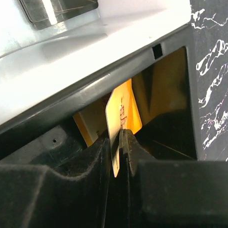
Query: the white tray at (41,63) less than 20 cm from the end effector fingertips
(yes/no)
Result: yes
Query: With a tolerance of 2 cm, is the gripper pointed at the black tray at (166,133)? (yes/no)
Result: no
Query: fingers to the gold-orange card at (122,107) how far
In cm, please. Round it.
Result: 2 cm
